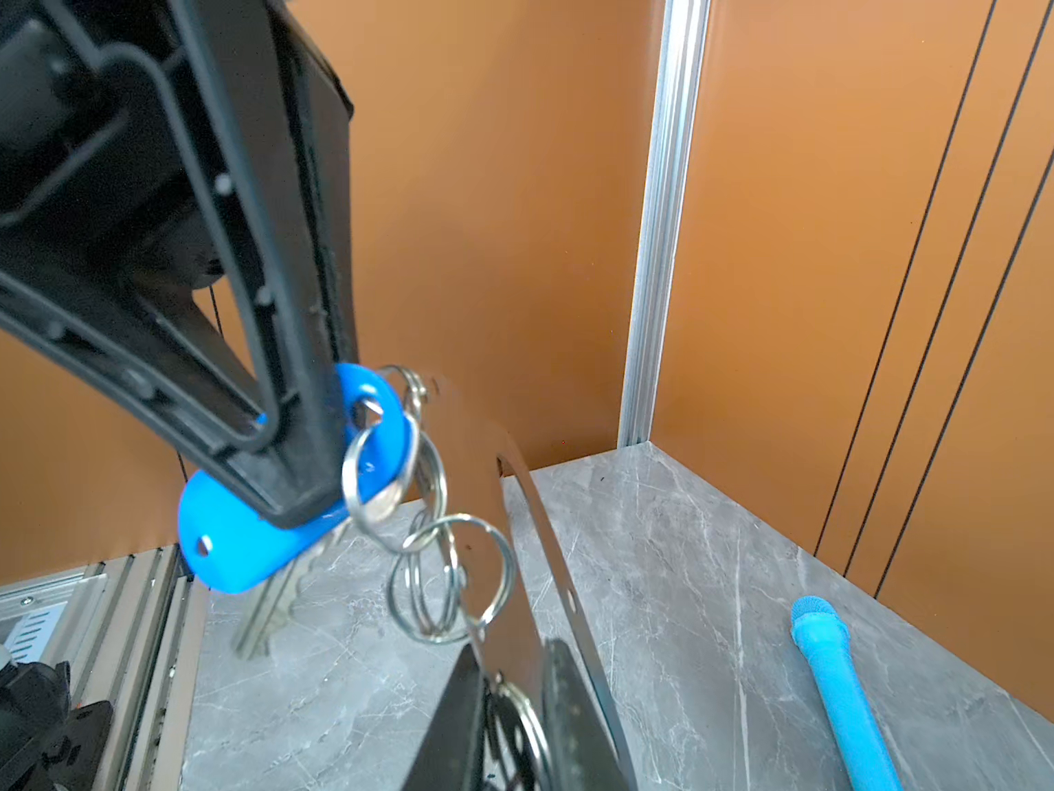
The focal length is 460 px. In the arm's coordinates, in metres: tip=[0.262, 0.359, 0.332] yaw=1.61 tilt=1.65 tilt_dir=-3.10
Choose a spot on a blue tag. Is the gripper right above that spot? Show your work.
Blue tag: at (233, 548)
Where the gripper would land: below the image
Offset right in the image ≈ -0.050 m
Offset up in the image ≈ -0.002 m
Image right, in the arm's axes = (cos(yaw), sin(yaw)) = (cos(1.61), sin(1.61)) = (-0.039, 0.999)
Image up, in the arm's axes = (-sin(yaw), cos(yaw)) = (-0.999, -0.039)
Move = offset right × image right + offset up × image up = -0.050 × (-0.039, 0.999) + (-0.002) × (-0.999, -0.039) = (0.004, -0.050) m
Target = tip + move = (0.262, 0.359) + (0.004, -0.050) = (0.266, 0.309) m
Distance to move = √(0.004² + (-0.050)²) = 0.050 m
Lined up (within 0.02 m)? 0.050 ≥ 0.02, so no
